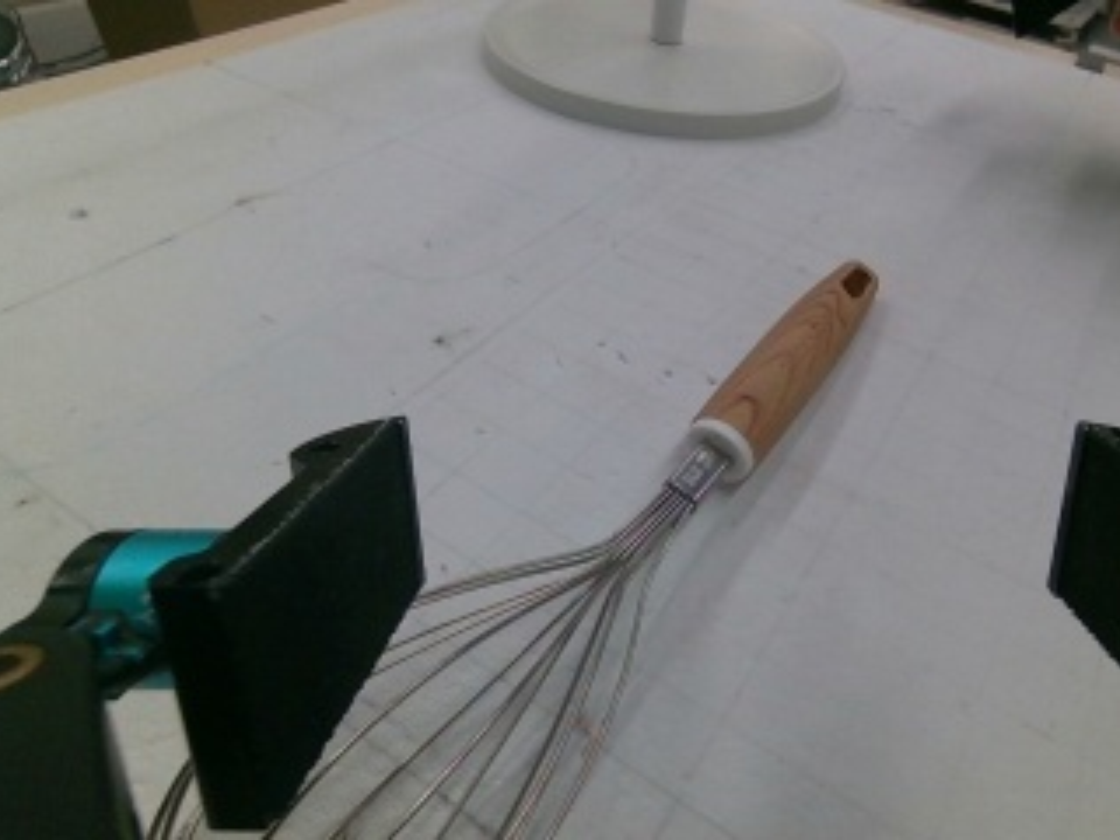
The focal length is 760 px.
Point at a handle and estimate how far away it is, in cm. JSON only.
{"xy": [750, 411], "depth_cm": 20.7}
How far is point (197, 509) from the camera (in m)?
0.190
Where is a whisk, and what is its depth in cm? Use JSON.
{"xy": [477, 726], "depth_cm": 15.9}
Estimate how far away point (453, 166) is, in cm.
33.1
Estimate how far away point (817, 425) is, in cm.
23.8
